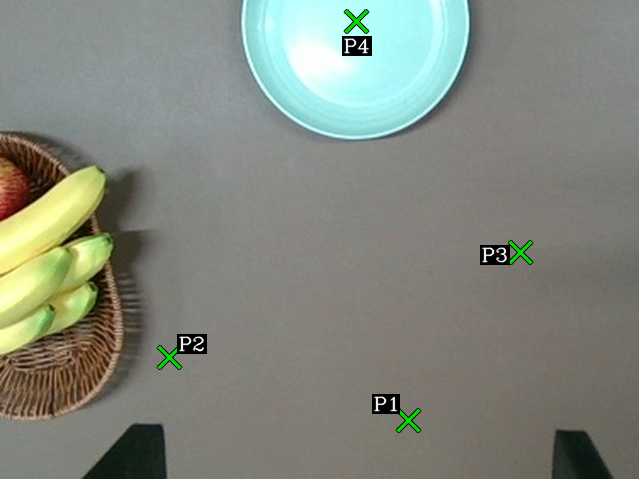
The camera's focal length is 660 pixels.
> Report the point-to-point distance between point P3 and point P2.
36.1cm
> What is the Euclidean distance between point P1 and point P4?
38.6cm
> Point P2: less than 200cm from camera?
Yes
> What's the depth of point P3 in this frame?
60.5cm
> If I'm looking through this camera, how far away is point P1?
65.4cm
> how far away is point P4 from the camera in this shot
58.5cm
